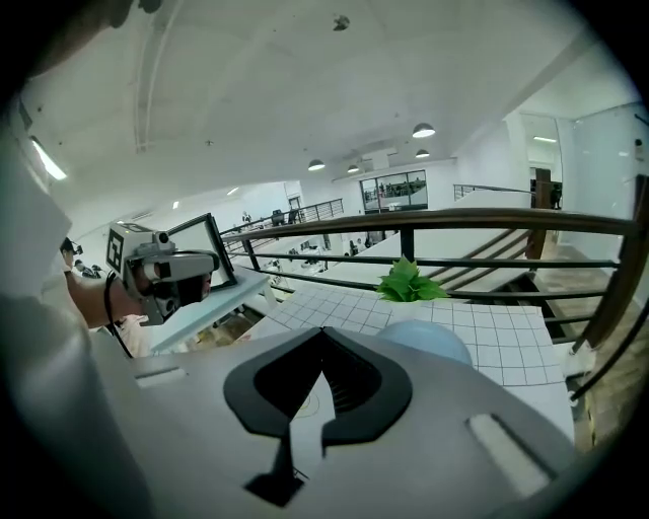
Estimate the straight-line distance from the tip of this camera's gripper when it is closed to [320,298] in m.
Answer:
0.57

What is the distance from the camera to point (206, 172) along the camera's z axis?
9.159ft

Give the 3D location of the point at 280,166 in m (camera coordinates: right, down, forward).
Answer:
(-1.470, -2.761, 4.404)

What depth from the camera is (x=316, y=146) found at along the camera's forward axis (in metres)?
4.90

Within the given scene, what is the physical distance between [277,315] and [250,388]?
62.6 cm

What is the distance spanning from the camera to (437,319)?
398 mm

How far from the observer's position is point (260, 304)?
6.062 feet

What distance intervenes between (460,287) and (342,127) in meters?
5.15

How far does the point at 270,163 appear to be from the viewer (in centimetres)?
406.5

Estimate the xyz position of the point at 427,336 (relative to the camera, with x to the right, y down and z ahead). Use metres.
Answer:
(0.273, 0.225, 0.341)

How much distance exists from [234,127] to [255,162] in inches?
43.45

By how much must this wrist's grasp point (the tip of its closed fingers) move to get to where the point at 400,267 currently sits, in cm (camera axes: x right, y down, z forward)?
(23.0, -1.1, 33.1)

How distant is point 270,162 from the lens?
13.276ft

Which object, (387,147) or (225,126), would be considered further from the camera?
(387,147)

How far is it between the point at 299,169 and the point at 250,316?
503.9cm

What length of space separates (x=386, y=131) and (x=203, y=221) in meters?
5.95

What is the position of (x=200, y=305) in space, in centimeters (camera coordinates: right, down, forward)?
(-75.5, 31.5, 73.8)

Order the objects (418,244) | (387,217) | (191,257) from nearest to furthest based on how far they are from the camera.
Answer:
1. (191,257)
2. (387,217)
3. (418,244)

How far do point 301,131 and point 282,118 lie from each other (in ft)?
2.90

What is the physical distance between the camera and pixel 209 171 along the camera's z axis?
284.0 cm

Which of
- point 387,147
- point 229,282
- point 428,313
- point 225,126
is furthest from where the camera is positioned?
point 387,147

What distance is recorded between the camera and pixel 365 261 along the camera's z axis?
81.2 centimetres

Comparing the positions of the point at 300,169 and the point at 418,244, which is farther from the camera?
the point at 300,169

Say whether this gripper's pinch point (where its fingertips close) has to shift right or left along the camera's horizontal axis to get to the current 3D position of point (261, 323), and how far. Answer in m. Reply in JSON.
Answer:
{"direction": "left", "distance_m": 0.261}

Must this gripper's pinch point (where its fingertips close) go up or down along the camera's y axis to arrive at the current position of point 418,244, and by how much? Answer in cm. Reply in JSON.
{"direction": "up", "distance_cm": 17.0}

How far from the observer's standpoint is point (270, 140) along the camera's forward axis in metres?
3.62
